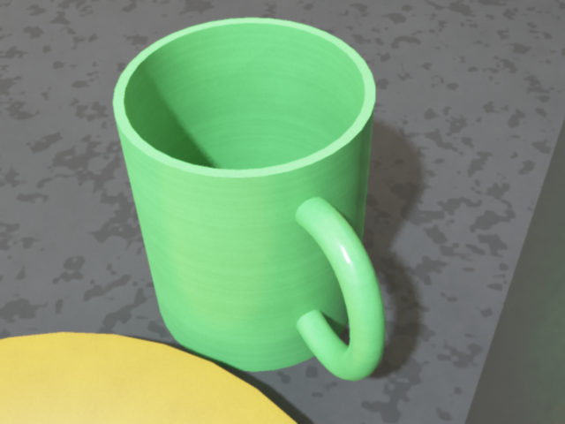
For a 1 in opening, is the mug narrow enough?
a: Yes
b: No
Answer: b
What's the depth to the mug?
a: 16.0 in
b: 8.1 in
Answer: b
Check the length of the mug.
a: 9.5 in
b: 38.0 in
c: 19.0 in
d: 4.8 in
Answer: d
